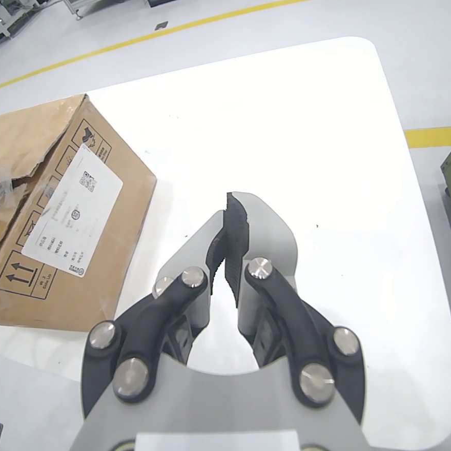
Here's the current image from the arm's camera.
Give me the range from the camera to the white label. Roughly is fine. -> 10 inches
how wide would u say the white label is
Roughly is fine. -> 3 inches
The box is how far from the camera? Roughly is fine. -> 11 inches
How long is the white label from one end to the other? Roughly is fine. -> 5 inches
